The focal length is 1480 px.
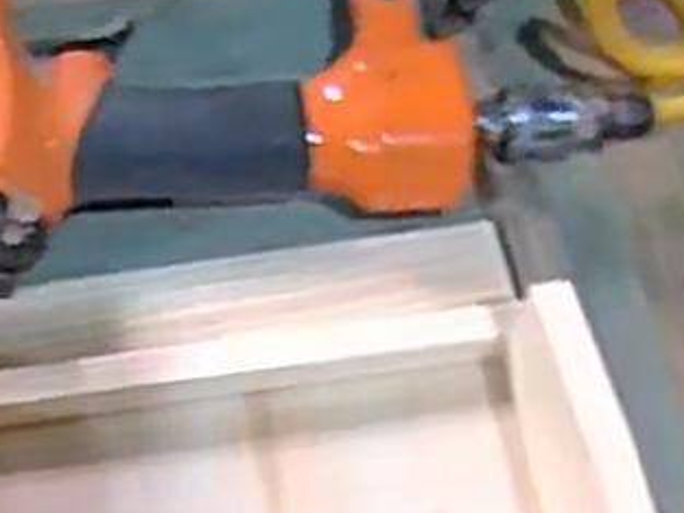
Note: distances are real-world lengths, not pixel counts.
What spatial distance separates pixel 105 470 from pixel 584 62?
23.2cm

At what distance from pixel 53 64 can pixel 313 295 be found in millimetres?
115

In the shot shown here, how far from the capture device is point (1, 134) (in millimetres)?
436

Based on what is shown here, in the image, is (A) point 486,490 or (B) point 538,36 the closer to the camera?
(A) point 486,490

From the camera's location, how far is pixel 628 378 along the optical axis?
47.8 centimetres

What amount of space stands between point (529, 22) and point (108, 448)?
0.759 ft

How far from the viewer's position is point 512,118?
48.6cm

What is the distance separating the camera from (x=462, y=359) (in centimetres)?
46.9

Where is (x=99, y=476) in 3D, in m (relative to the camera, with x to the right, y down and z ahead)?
(-0.073, 0.067, 0.442)

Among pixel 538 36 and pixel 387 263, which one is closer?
pixel 387 263

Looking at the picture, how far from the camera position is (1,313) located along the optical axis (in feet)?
1.51

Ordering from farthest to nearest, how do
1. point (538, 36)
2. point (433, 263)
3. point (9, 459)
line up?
point (538, 36), point (433, 263), point (9, 459)

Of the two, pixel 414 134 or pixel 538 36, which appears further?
pixel 538 36

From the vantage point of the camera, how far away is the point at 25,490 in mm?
438

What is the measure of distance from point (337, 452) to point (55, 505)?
87mm

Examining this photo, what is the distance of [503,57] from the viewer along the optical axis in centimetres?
53.2

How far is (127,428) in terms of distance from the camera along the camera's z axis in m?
0.45

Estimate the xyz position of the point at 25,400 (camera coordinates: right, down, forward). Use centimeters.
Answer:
(-9.7, 4.4, 44.7)

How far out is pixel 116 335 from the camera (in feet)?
1.52

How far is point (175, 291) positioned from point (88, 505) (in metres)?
0.08

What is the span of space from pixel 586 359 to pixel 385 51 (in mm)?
130

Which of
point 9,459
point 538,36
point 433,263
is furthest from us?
point 538,36

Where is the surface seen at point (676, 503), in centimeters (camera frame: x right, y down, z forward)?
(10.3, 7.6, 46.6)
